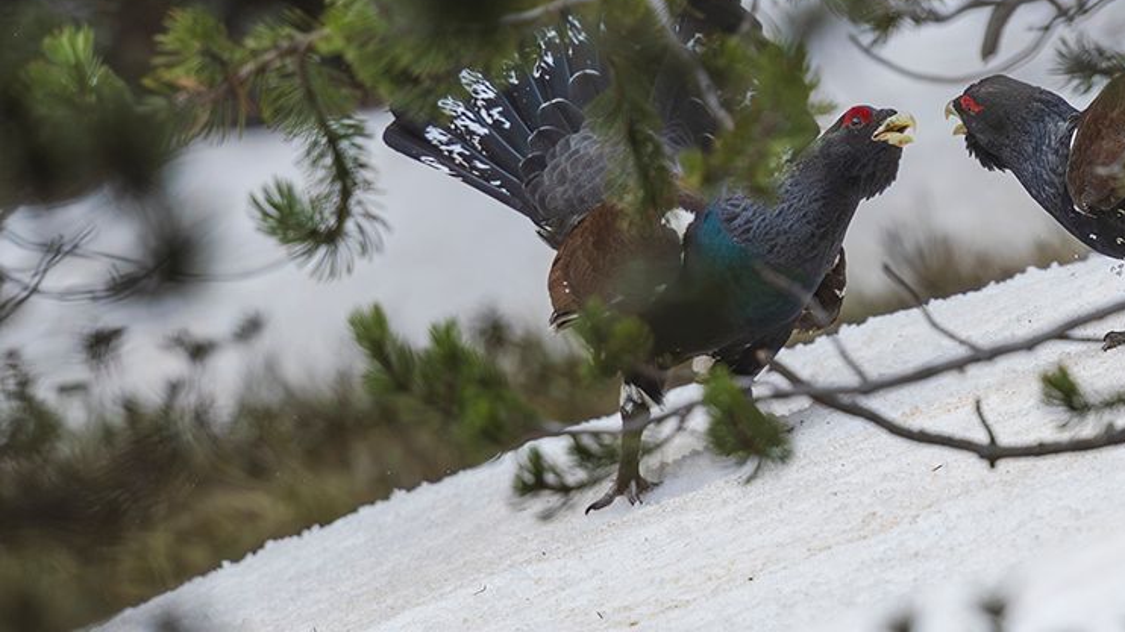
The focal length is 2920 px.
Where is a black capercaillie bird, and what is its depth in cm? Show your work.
Position in the image: (637, 247)
Opposite edges: (397, 115), (840, 291)
Size in pixels = sqrt((840 - 397)^2 + (291 - 115)^2) = 477 px
True size: about 65.0 cm
Depth = focal length * true size / size in pixels = 2920 * 65.0 / 477 = 397.9 cm
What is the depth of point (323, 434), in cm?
546.0
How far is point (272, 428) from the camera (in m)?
5.474
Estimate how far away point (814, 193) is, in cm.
397.8
